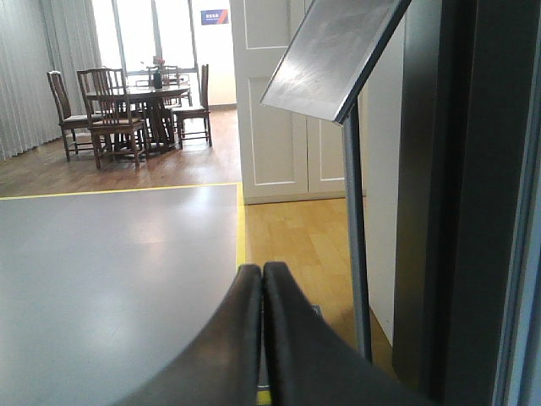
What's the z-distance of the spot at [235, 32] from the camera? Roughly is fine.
273cm
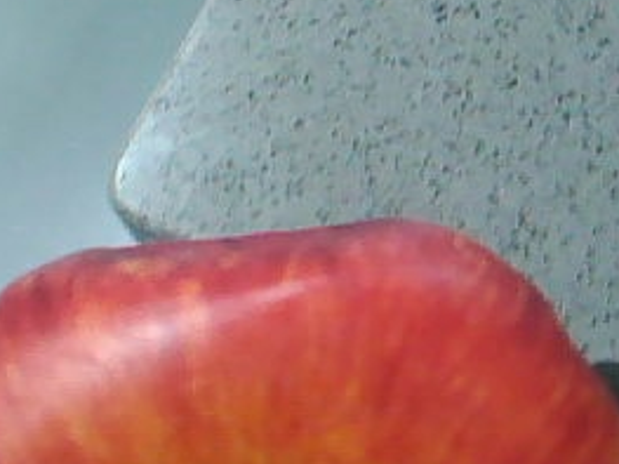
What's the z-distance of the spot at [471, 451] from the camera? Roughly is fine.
9cm
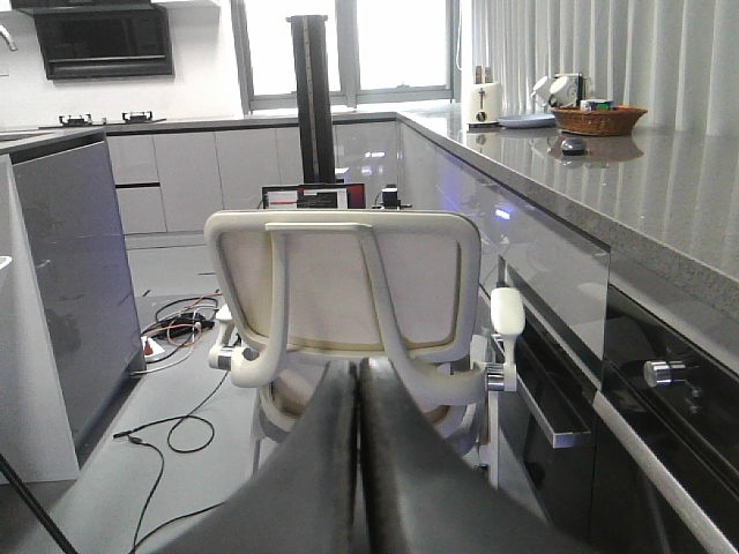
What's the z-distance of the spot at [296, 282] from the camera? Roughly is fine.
88cm
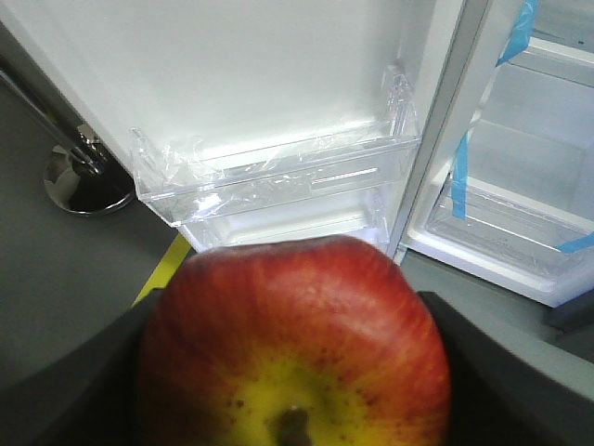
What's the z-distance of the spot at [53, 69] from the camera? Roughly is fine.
34cm
